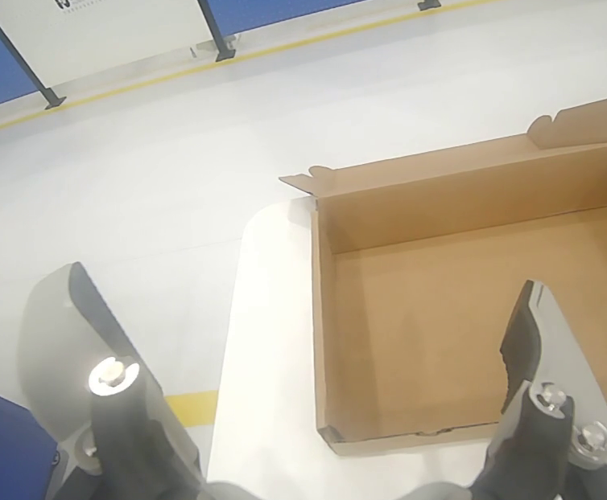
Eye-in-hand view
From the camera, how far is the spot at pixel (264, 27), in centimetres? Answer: 295.2 centimetres
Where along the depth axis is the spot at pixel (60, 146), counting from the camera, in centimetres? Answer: 267.5 centimetres
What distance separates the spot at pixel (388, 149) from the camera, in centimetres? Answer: 172.8 centimetres
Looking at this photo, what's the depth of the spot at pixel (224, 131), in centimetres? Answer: 223.3 centimetres
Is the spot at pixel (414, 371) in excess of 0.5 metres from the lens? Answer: no
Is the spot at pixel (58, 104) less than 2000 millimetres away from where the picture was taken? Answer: no
